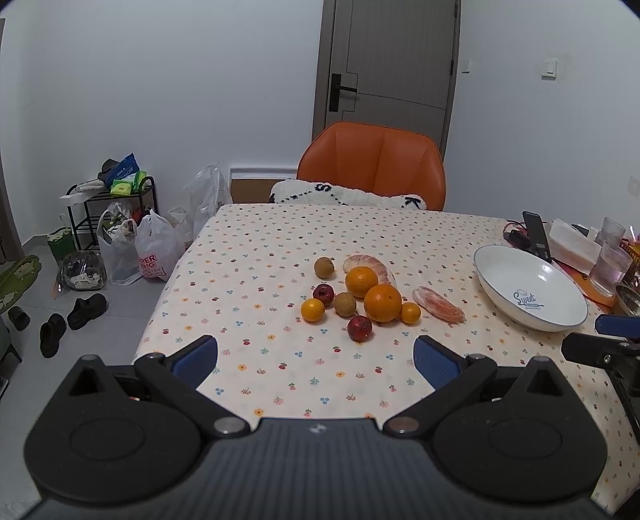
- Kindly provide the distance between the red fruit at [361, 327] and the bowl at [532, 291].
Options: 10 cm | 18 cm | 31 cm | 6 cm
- 31 cm
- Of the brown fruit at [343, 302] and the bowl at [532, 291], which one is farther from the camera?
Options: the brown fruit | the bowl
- the bowl
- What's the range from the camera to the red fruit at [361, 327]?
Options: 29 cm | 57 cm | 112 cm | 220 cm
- 29 cm
